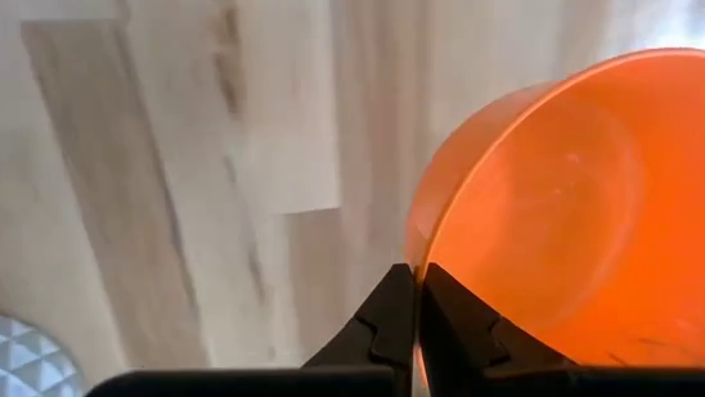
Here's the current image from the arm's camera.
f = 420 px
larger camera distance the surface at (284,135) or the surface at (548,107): surface at (284,135)
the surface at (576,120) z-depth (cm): 13.0
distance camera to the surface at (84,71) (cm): 19.7
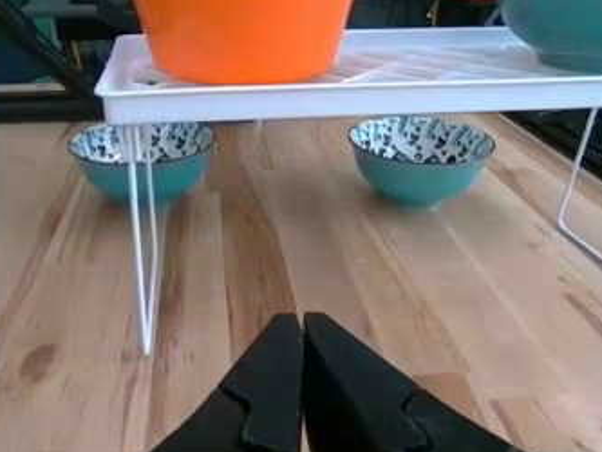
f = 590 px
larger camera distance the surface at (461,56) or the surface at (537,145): surface at (537,145)
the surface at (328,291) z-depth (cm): 39.7
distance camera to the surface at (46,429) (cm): 27.7
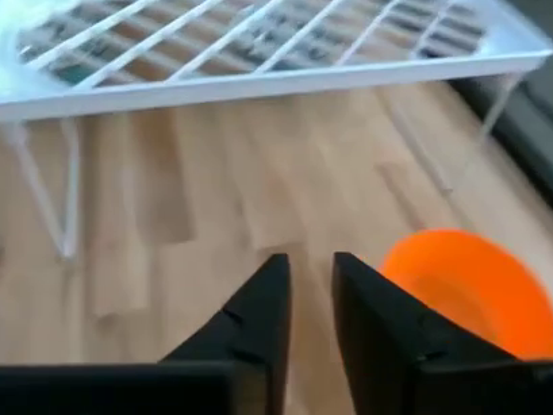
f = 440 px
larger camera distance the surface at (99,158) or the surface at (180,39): surface at (99,158)
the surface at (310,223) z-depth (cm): 37.3
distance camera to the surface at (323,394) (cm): 28.8
